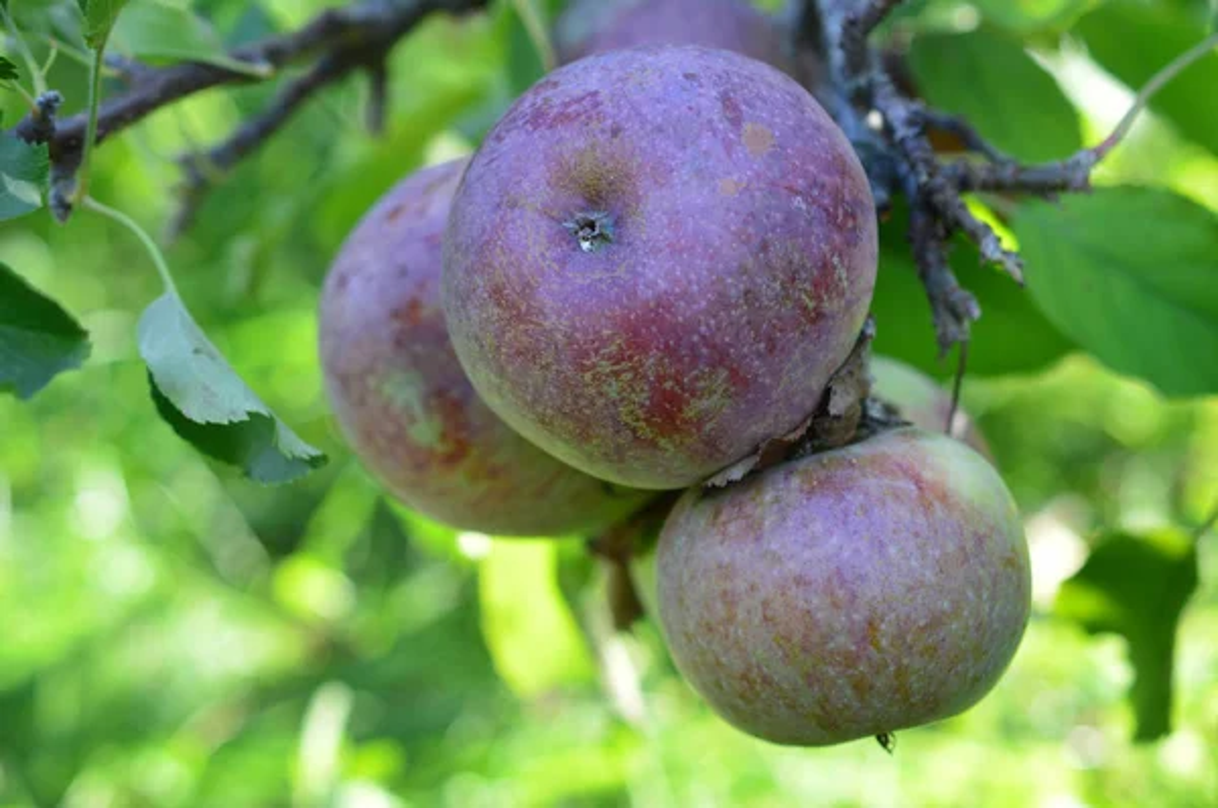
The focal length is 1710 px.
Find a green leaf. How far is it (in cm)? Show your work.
Position in the image: (1137, 612)
Edge pixels: (1129, 534), (1154, 739)
Apparent size = √((1154 - 1129)² + (739 - 534)²) = 207 px
True size ≈ 4.6 cm
Distance from the camera = focal length · true size / apparent size = 1710 · 4.6 / 207 = 38.0 cm
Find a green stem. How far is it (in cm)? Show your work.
Position in the image: (92, 124)
Edge pixels: (78, 204), (102, 43)
Apparent size = √((102 - 78)² + (204 - 43)²) = 163 px
True size ≈ 2.9 cm
Distance from the camera = focal length · true size / apparent size = 1710 · 2.9 / 163 = 30.4 cm
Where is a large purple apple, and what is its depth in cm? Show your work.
Position in the image: (660, 262)
Edge pixels: (530, 437), (790, 80)
Apparent size = √((790 - 530)² + (437 - 80)²) = 442 px
True size ≈ 6.9 cm
Distance from the camera = focal length · true size / apparent size = 1710 · 6.9 / 442 = 26.7 cm
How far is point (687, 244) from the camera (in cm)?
26.4
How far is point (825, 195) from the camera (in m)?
0.27
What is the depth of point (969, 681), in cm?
27.9
